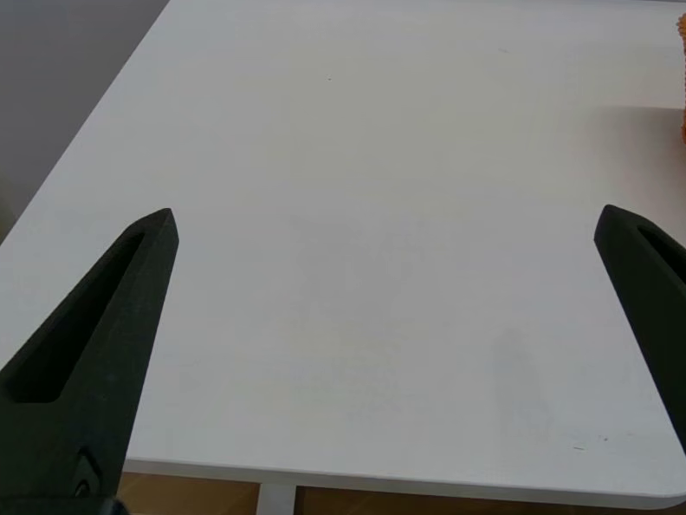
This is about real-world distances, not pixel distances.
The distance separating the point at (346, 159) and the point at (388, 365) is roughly 18.9 cm.
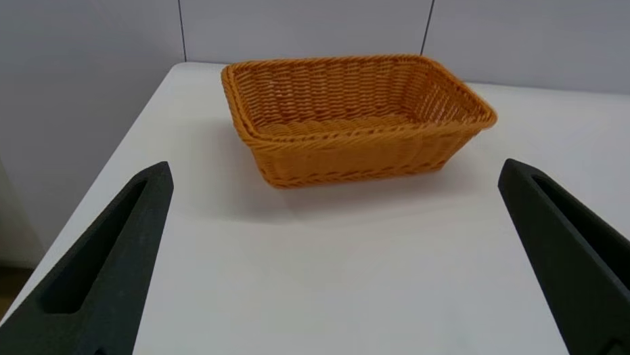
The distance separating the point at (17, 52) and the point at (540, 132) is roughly 89.3 cm.
